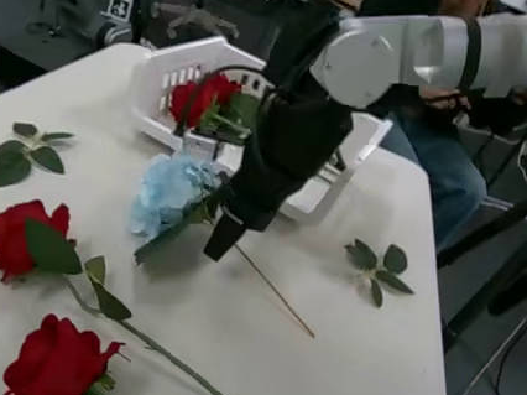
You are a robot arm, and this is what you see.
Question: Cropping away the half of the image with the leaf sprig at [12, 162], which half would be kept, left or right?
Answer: right

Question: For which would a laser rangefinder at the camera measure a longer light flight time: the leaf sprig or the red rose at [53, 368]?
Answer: the leaf sprig

